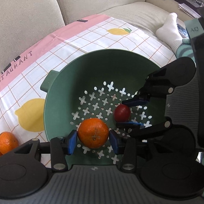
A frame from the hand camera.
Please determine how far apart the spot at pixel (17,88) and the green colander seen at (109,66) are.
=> 22.3 cm
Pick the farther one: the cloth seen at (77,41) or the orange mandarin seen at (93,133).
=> The cloth
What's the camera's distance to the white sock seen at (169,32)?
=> 34.6 cm
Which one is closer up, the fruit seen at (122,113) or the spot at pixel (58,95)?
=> The spot at pixel (58,95)
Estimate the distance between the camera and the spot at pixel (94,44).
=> 29.6 cm
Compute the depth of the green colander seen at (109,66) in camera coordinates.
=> 20.3 cm
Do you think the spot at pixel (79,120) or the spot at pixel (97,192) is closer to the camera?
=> The spot at pixel (97,192)
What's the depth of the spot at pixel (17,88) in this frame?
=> 22.9 cm
